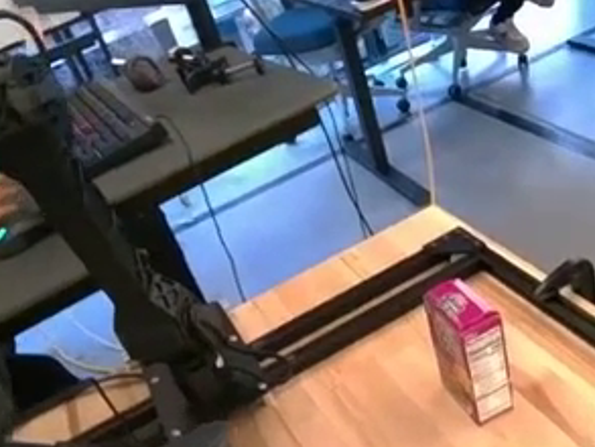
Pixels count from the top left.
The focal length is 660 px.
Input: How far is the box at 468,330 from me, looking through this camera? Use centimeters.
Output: 57.8 cm
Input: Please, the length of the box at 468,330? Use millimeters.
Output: 141 mm
